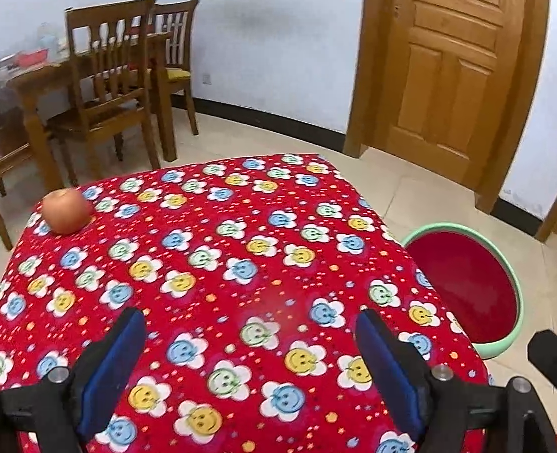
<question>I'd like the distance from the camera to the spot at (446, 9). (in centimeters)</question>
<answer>119.4cm</answer>
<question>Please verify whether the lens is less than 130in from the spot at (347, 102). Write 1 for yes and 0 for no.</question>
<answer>1</answer>
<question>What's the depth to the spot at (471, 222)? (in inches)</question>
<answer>55.6in</answer>
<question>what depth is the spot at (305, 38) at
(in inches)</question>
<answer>61.1in</answer>
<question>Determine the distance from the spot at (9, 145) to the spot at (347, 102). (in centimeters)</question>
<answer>193.6cm</answer>
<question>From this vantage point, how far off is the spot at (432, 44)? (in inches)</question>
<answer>53.8in</answer>
